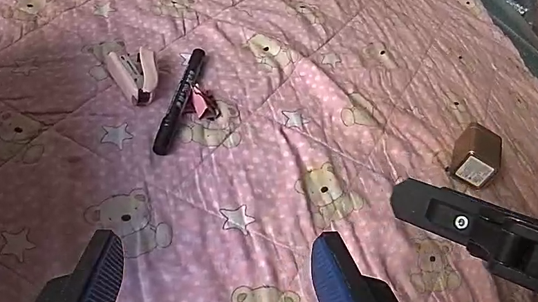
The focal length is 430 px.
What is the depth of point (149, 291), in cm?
28.3
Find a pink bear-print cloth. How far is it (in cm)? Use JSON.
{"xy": [250, 104], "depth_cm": 42.1}
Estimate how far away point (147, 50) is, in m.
0.41
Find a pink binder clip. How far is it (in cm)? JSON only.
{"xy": [203, 104], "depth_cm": 39.0}
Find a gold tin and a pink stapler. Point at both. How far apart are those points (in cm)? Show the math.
Gold tin: at (478, 157), depth ~ 38.6 cm
Pink stapler: at (134, 74), depth ~ 39.3 cm
Offset in the image plane ~ 36.2 cm
Depth offset = 39.3 - 38.6 = 0.7 cm
Total distance = sqrt(offset in the image plane**2 + depth offset**2) = sqrt(36.2**2 + 0.7**2) = 36.2 cm
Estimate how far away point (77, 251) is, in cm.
28.9
